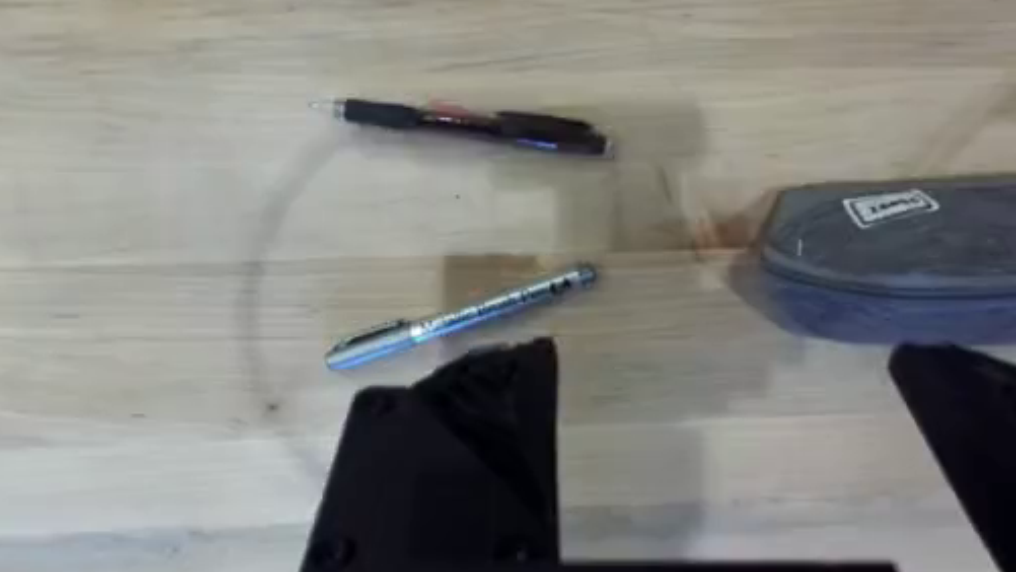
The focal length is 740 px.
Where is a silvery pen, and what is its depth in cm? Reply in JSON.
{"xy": [461, 317], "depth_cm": 37.5}
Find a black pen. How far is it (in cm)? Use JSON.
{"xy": [469, 124], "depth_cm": 36.1}
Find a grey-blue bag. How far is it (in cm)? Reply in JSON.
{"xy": [992, 258], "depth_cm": 30.0}
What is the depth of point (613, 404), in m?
0.392
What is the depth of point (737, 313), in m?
0.389
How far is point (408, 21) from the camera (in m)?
0.360
